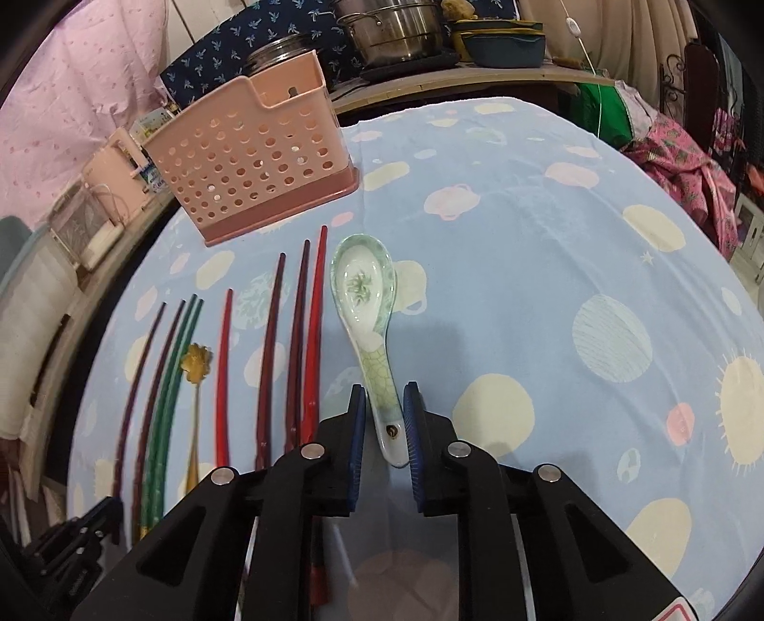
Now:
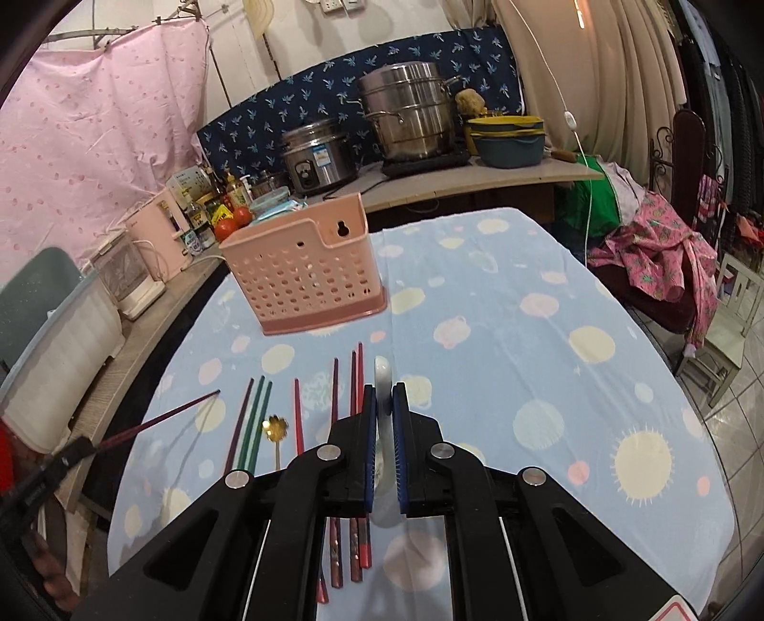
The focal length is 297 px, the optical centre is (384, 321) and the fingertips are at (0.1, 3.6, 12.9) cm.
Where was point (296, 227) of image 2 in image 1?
[226, 90]
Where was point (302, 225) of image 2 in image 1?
[232, 87]
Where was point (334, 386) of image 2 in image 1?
[275, 290]
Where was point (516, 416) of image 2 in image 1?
[577, 324]
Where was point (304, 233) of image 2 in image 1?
[236, 96]
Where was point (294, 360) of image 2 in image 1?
[232, 267]
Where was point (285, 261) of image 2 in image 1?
[216, 138]
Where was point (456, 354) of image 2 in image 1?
[461, 227]
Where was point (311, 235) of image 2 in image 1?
[246, 97]
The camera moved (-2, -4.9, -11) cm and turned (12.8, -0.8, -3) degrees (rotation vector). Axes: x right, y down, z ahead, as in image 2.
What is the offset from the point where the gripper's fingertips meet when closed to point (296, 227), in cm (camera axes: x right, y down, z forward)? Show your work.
Same point in image 1: (226, 90)
Lens distortion: too large to triangulate
Depth ≈ 30.8 cm
Right of the camera ≈ -9.7 cm
Down from the camera ≈ -10.5 cm
Offset = (right, down, depth) − fingertips = (-9.7, -10.5, 30.8) − (0.1, 3.6, 12.9) = (-9.8, -14.1, 17.9) cm
Would closing now pinch that exact spot? no
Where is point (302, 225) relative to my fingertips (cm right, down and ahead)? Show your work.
Same point in image 1: (232, 87)
Lens distortion: too large to triangulate
Depth ≈ 30.7 cm
Right of the camera ≈ -9.1 cm
Down from the camera ≈ -10.6 cm
Offset = (right, down, depth) − fingertips = (-9.1, -10.6, 30.7) − (0.1, 3.6, 12.9) = (-9.2, -14.2, 17.8) cm
Would closing now pinch that exact spot? no
